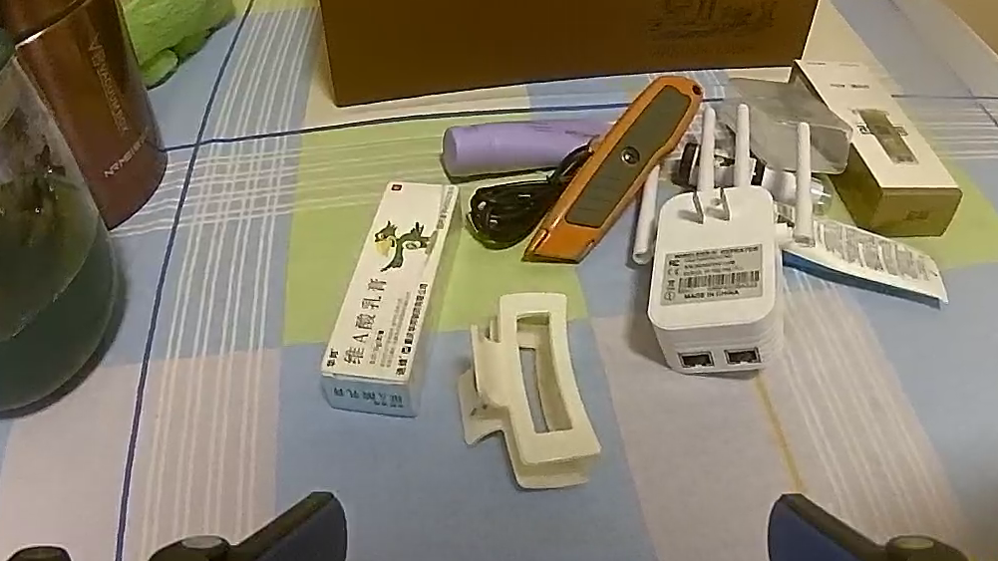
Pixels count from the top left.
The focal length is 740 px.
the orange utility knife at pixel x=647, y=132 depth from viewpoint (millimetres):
393
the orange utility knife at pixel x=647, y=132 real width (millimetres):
32
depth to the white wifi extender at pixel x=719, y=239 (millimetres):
336
